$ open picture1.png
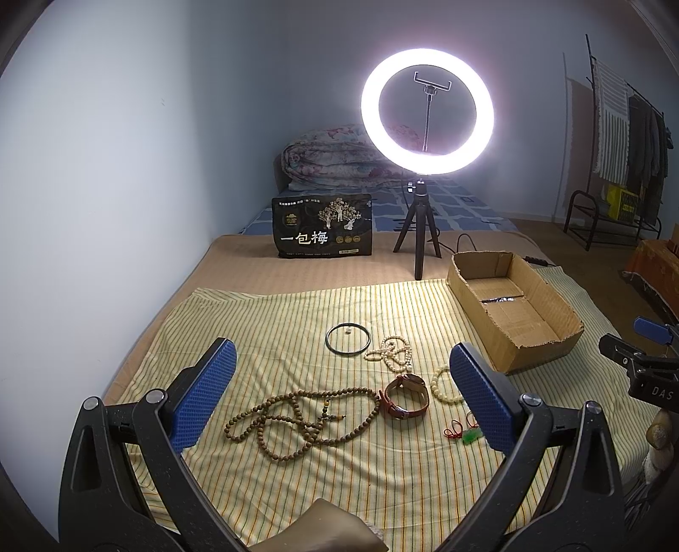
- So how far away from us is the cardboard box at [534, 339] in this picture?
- Around 33.5 cm
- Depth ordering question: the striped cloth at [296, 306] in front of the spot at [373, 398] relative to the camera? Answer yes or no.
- No
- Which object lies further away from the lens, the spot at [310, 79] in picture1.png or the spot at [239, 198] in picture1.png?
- The spot at [310, 79] in picture1.png
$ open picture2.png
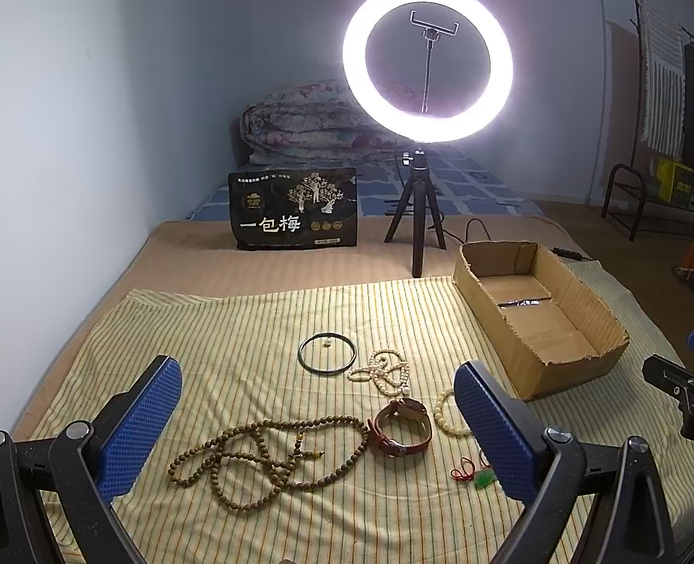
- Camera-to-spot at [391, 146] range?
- Around 125.1 cm
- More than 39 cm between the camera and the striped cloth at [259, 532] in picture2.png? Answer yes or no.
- No
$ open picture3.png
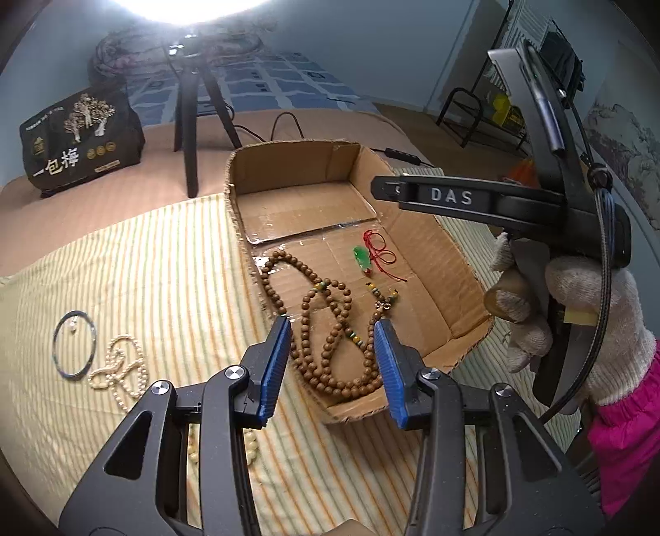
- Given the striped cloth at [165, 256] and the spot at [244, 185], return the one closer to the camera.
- The striped cloth at [165, 256]
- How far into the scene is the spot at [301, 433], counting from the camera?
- Around 15.9 cm
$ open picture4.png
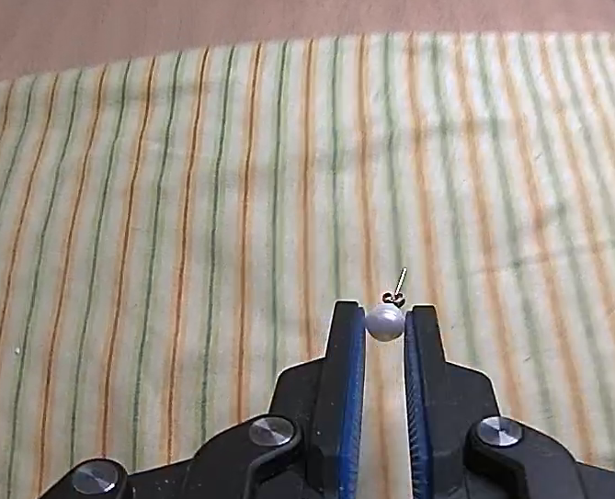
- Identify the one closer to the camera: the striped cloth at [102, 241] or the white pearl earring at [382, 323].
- The white pearl earring
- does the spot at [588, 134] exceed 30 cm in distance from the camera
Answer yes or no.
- No
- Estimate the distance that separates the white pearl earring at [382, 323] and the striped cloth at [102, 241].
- Around 9.1 cm
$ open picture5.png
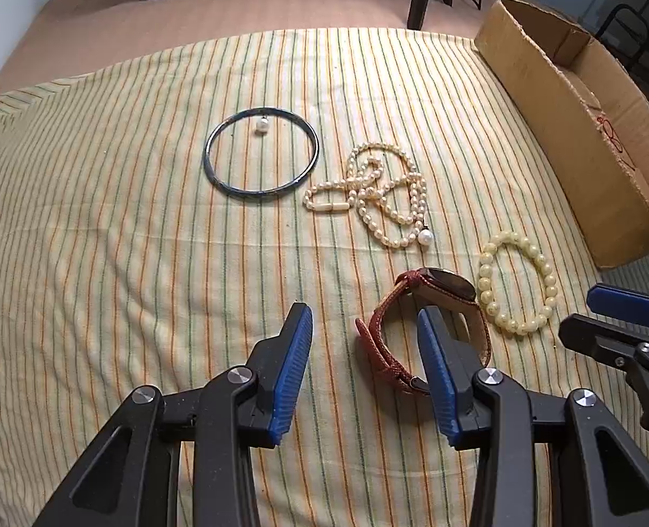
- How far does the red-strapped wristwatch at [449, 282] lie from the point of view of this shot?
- Around 14.2 cm
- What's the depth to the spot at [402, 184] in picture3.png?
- Around 12.5 cm
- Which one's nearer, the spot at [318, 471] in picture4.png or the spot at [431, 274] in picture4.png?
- The spot at [318, 471] in picture4.png
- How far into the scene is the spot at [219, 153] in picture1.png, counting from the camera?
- Around 70.0 cm
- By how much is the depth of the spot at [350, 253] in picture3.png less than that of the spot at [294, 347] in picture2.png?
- 14.9 cm
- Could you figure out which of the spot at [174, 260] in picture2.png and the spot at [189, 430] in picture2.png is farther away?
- The spot at [174, 260] in picture2.png
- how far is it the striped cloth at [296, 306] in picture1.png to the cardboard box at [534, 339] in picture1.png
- Around 43.0 cm
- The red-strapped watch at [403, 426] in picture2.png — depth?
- Around 31.5 cm
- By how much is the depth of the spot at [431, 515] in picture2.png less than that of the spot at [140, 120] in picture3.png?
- 15.3 cm
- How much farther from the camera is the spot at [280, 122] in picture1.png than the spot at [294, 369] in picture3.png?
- 112.1 cm
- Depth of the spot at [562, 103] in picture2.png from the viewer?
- Around 153.8 cm
